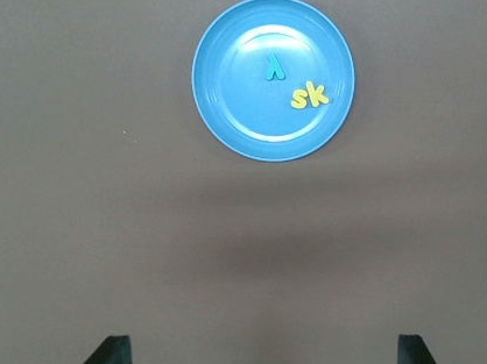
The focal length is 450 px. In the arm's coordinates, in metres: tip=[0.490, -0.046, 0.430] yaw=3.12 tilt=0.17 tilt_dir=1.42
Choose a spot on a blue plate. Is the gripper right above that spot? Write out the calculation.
Blue plate: pixel (272, 64)
Spot straight below the gripper: (294, 138)
Error right in the picture ≈ -0.026 m
Error up in the picture ≈ 0.091 m
Picture right, in the arm's axes = (cos(yaw), sin(yaw)) = (cos(3.12), sin(3.12)) = (-1.000, 0.022)
Picture up, in the arm's axes = (-sin(yaw), cos(yaw)) = (-0.022, -1.000)
Move = error right × picture right + error up × picture up = -0.026 × (-1.000, 0.022) + 0.091 × (-0.022, -1.000) = (0.024, -0.092) m
Target = tip + move = (0.490, -0.046) + (0.024, -0.092) = (0.514, -0.138) m
Distance to move = √(0.024² + (-0.092)²) = 0.095 m
Lined up (within 0.02 m)? 0.095 ≥ 0.02, so no
